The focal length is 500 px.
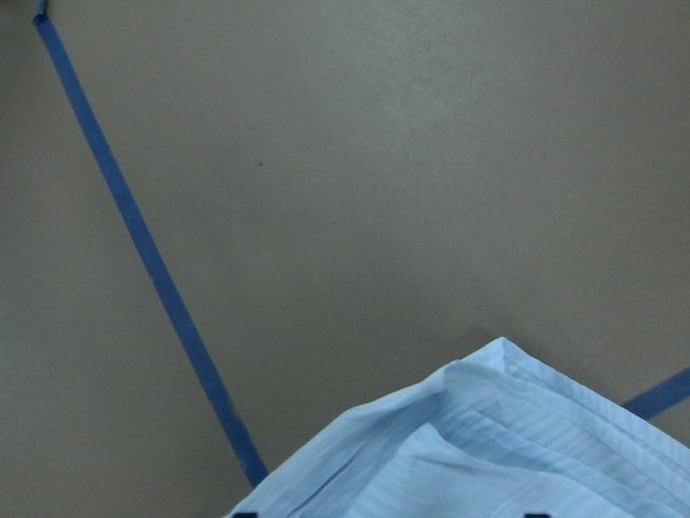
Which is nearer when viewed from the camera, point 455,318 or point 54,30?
point 455,318

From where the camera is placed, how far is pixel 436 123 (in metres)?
0.24

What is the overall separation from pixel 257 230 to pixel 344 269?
4.9cm

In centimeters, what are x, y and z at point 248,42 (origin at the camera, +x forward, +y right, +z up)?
(26.5, -5.2, 11.4)

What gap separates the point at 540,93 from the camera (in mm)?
234

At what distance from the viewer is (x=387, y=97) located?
0.815 feet

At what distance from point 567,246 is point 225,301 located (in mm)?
160

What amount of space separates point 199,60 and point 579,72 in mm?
193

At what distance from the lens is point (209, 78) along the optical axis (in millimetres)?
267

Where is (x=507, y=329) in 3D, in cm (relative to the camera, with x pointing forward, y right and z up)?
(21.7, 7.0, -3.1)

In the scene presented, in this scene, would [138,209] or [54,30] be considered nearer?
[138,209]

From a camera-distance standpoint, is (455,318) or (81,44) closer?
(455,318)

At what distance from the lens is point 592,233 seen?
8.58 inches

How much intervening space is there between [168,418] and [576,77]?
25.1 cm

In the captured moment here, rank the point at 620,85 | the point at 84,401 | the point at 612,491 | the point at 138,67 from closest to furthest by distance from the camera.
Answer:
the point at 612,491, the point at 620,85, the point at 84,401, the point at 138,67

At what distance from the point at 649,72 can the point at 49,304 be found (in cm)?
31.6

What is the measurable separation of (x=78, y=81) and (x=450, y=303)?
0.24m

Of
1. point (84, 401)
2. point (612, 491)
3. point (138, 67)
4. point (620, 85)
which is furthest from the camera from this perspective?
point (138, 67)

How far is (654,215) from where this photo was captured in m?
0.21

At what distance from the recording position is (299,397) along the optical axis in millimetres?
229

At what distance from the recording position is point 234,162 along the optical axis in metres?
0.26

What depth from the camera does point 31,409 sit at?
0.831ft

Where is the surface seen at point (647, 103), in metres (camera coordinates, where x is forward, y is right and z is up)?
(0.224, 0.136, 0.069)
